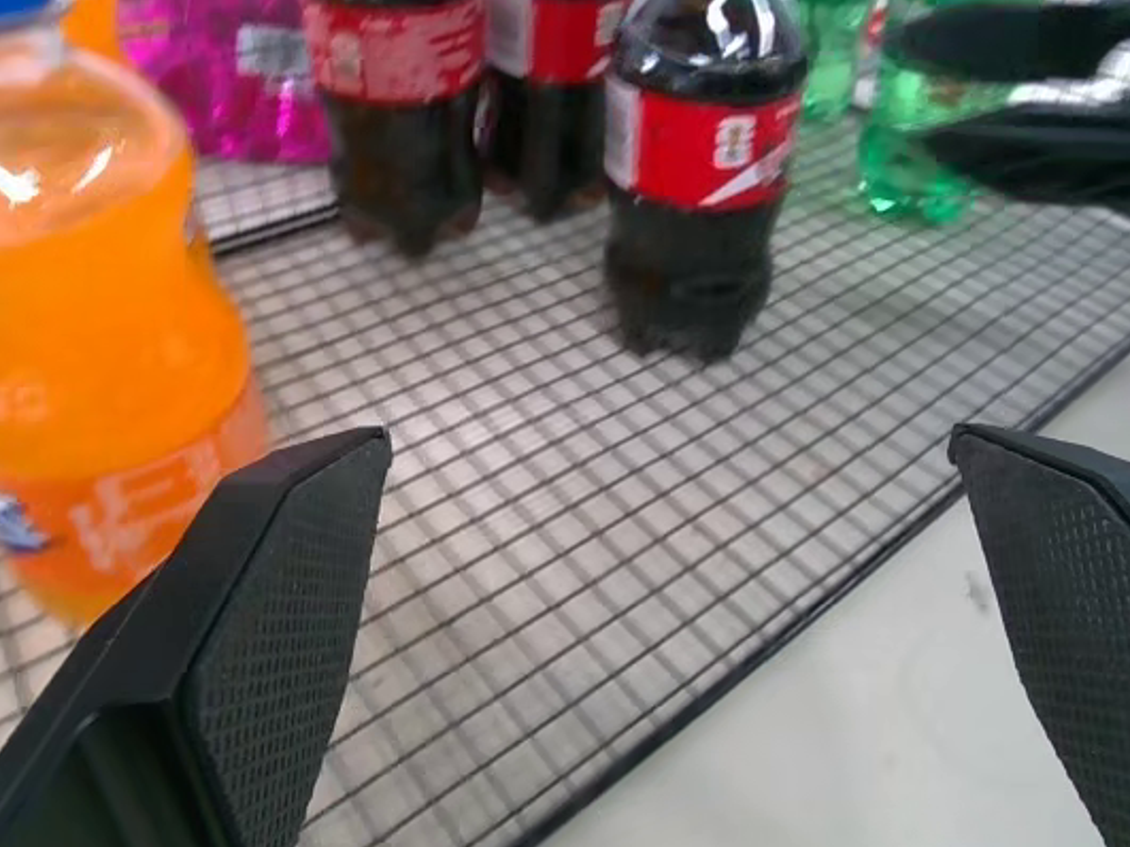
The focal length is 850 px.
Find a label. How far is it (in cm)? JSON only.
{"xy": [688, 154], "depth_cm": 24.7}
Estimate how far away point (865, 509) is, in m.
0.255
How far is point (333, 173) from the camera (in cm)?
31.5
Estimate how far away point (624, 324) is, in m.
0.296
